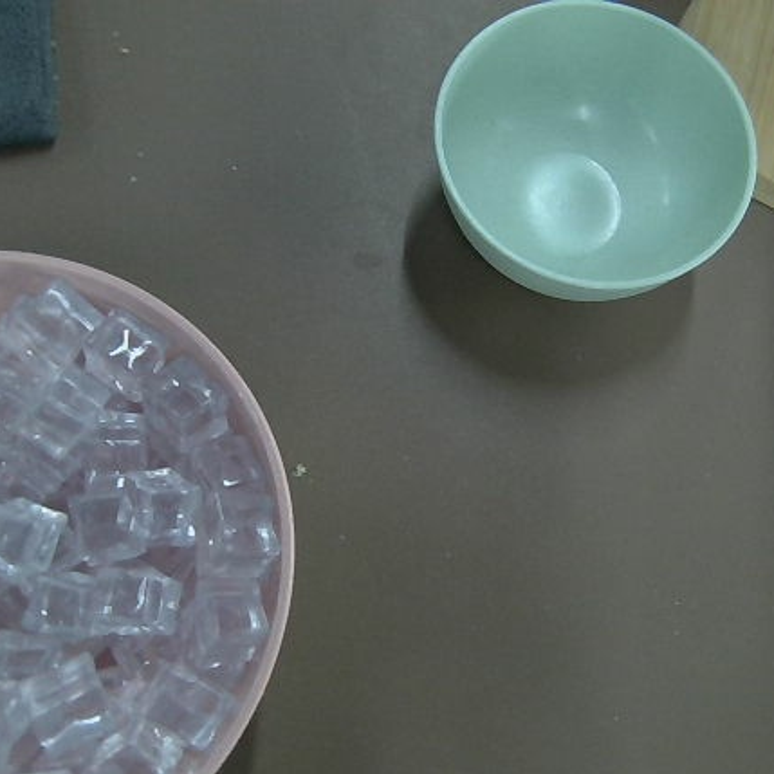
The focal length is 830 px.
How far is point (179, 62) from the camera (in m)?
0.398
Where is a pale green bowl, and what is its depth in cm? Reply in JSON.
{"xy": [596, 134], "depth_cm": 38.8}
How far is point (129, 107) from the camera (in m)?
0.390
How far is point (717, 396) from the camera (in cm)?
37.9
